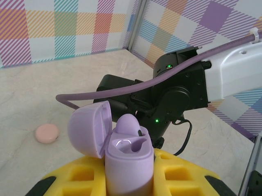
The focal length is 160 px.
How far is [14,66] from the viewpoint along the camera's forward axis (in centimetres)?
52.9

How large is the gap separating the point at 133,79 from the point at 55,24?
349 millimetres

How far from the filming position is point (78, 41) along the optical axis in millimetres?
673

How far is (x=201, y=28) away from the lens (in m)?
0.656

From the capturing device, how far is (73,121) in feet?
0.211

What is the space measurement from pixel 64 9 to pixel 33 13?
0.107 metres

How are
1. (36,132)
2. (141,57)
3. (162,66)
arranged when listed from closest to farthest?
(162,66) → (36,132) → (141,57)

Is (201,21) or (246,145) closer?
(246,145)

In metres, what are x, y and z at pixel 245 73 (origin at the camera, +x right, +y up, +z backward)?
(0.128, 0.028, -0.174)

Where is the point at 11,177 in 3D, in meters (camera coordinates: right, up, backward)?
(-0.220, -0.149, -0.299)

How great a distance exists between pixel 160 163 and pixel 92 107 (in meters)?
0.038

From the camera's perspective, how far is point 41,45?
574 millimetres

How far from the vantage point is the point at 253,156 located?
528 millimetres

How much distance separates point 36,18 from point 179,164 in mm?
616

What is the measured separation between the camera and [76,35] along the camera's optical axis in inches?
25.72

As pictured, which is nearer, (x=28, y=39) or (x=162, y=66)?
(x=162, y=66)

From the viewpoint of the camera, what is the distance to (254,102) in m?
0.607

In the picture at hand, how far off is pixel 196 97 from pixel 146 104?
6.3 centimetres

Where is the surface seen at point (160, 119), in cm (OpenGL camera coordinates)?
(4.2, -2.8, -21.4)

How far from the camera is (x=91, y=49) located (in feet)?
2.470

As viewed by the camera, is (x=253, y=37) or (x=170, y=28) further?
(x=170, y=28)

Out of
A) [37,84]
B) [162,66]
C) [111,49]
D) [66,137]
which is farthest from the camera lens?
[111,49]

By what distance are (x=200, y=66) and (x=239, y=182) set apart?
434 millimetres
